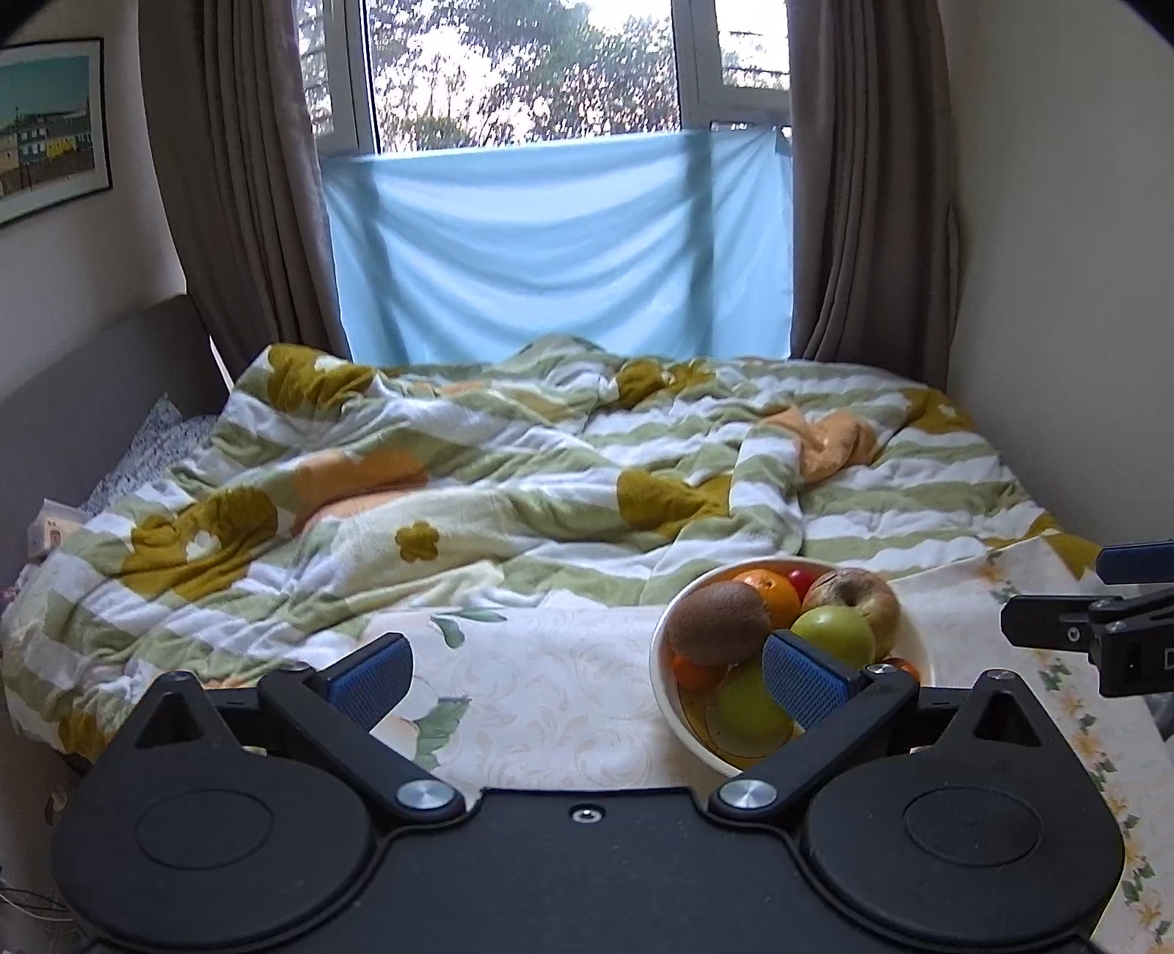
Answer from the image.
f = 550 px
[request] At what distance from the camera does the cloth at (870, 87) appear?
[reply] 87.0 centimeters
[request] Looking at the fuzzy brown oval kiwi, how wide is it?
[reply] 6.1 centimeters
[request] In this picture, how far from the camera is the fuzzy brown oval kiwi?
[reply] 30.8 centimeters
